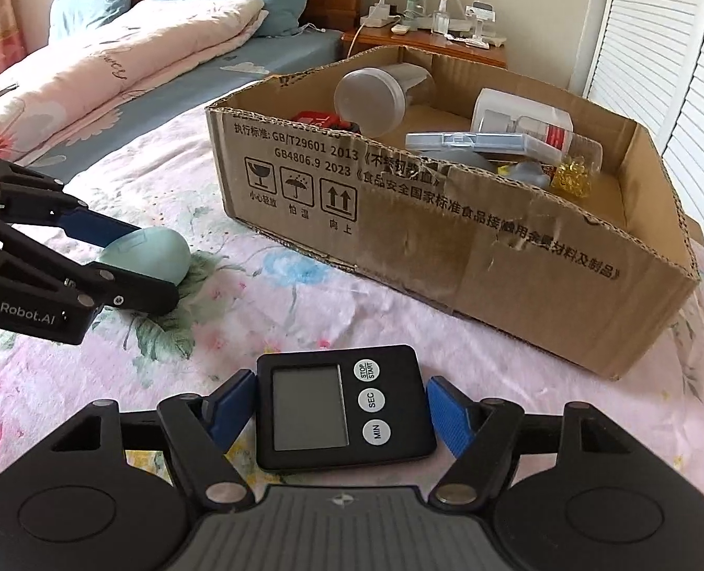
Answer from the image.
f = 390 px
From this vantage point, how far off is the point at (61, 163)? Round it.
Its depth is about 47 cm.

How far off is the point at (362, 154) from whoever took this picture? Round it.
About 16 cm.

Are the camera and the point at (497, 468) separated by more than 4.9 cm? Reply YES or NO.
YES

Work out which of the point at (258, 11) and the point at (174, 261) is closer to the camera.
The point at (174, 261) is closest.

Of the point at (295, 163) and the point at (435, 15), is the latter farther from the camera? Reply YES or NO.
YES

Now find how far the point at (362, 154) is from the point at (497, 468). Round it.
I'd say 13 cm.

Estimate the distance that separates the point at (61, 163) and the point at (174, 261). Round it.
Close to 50 cm.

